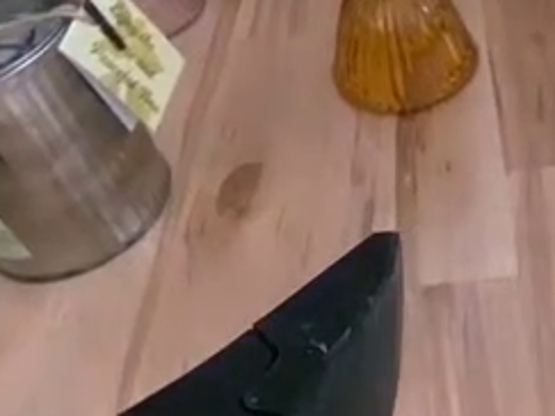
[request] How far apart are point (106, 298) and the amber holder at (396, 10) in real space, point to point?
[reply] 162 mm
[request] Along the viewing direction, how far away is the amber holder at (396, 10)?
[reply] 311 mm
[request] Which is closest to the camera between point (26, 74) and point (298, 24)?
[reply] Point (26, 74)
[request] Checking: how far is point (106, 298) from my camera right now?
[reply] 305 mm
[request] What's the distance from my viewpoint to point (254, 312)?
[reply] 280 mm
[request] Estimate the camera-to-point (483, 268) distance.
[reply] 260 mm
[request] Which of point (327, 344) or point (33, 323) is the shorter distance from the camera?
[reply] Point (327, 344)
